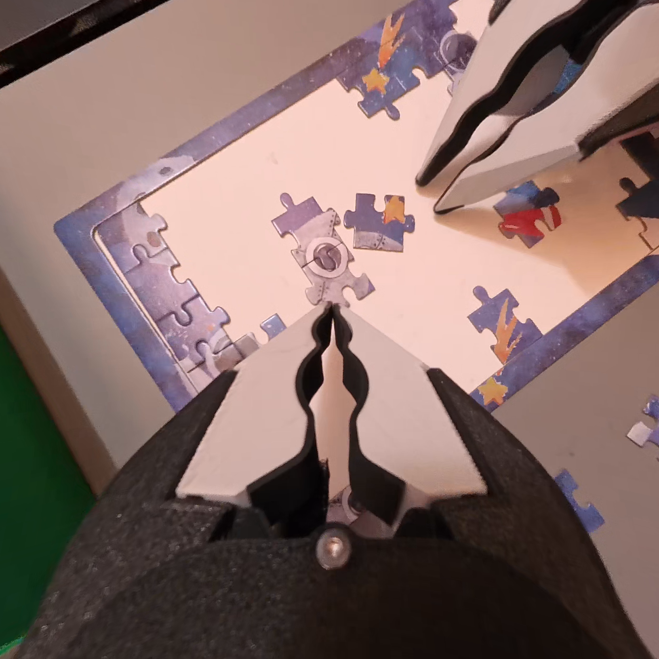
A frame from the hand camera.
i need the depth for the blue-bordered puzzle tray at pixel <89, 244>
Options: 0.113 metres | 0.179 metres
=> 0.179 metres
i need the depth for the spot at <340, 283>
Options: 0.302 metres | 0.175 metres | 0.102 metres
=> 0.175 metres
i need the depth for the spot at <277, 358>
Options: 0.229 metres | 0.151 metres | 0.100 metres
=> 0.100 metres
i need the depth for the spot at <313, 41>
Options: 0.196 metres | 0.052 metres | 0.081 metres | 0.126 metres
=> 0.196 metres
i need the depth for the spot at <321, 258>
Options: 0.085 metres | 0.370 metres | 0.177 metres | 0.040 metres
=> 0.177 metres
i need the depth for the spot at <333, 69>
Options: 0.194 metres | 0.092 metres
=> 0.194 metres
